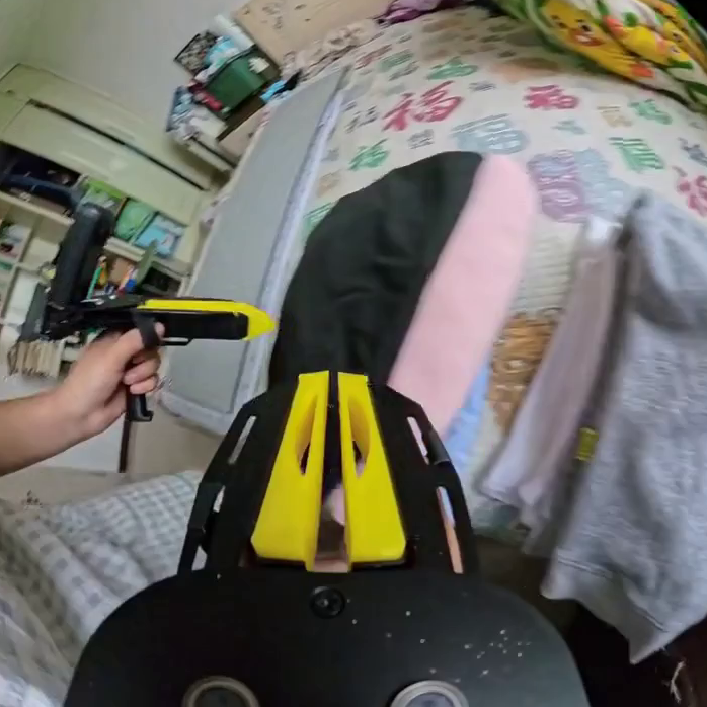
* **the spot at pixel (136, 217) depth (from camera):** 1.84 metres
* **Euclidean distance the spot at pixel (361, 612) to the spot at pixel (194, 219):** 2.96 metres
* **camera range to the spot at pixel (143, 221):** 1.90 metres
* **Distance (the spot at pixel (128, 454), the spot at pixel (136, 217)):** 2.27 metres
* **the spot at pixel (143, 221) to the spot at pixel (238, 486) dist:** 2.79 metres
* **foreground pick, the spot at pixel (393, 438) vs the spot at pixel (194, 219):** the spot at pixel (393, 438)
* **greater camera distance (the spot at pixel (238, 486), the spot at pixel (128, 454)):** the spot at pixel (128, 454)
